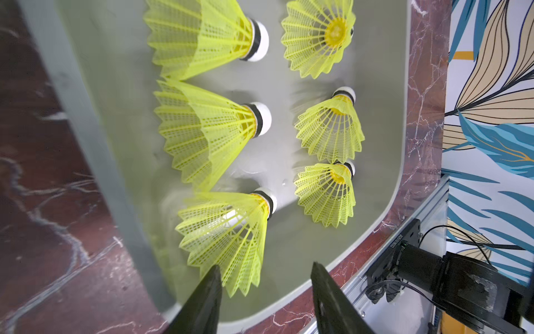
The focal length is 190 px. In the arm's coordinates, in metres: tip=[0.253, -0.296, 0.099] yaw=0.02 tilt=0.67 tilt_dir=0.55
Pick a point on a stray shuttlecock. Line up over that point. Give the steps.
Stray shuttlecock: at (331, 132)
Where the gripper would land: (228, 233)
Gap right in the image ~ 0.113 m
Gap up in the image ~ 0.068 m
Image right, in the arm's axes = (cos(yaw), sin(yaw)) = (cos(0.02), sin(0.02)) = (1.000, 0.020)
Image up, in the arm's axes = (-sin(yaw), cos(yaw)) = (-0.020, 1.000)
Move = gap right * image right + gap up * image up = 0.113 * (1.000, 0.020) + 0.068 * (-0.020, 1.000) = (0.112, 0.070) m
Target = tip + move = (0.253, -0.296) + (0.112, 0.070) = (0.365, -0.226) m
Distance to move = sqrt(0.112**2 + 0.070**2) = 0.132 m
Lined up to begin with (within 0.02 m)? 0.132 >= 0.02, so no
